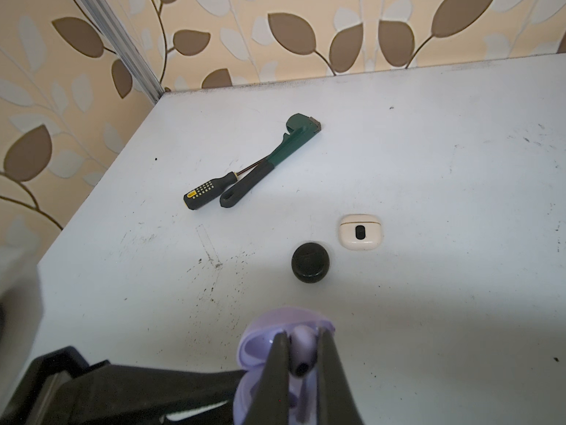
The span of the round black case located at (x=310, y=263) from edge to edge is 1.9 inches.
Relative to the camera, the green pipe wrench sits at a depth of 16.7 inches.
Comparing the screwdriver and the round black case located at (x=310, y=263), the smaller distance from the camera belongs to the round black case.
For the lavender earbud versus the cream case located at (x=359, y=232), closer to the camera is the lavender earbud.
